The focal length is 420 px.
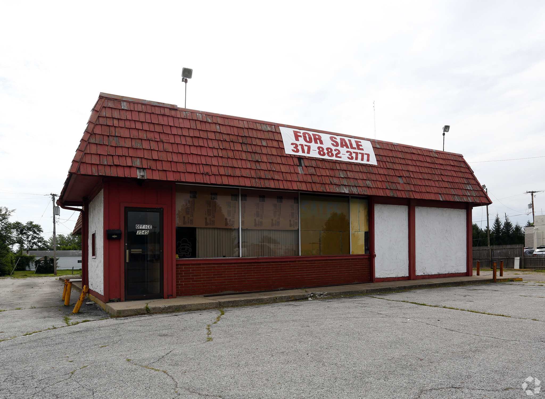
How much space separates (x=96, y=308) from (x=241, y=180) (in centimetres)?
463

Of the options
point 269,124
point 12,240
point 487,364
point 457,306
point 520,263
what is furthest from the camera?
point 12,240

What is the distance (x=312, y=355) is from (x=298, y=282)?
6787 millimetres

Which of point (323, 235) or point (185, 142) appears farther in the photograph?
point (323, 235)

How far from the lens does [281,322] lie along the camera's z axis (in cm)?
740

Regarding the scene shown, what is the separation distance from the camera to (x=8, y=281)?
2636 centimetres

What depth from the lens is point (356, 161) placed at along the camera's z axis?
13.3 m

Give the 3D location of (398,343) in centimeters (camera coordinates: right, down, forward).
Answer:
(176, 201, 582)

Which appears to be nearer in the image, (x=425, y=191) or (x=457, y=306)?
(x=457, y=306)

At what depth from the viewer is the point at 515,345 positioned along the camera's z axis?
563 cm

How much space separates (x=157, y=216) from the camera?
33.1ft

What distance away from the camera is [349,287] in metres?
12.2

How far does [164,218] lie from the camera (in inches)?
398

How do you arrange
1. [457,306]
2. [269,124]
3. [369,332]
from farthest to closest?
[269,124], [457,306], [369,332]

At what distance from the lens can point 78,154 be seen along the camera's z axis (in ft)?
30.1

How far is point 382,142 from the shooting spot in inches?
566

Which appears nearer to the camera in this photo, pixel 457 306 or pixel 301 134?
pixel 457 306

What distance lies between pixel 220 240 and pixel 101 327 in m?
4.12

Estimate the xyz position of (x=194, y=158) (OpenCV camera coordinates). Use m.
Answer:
(-1.94, -1.03, 10.37)

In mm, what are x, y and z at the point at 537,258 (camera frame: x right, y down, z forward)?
(17438, 3881, 27359)

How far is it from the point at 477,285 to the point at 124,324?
11.6 m

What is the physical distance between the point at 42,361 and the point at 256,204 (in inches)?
277

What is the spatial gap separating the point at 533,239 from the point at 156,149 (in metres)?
62.2
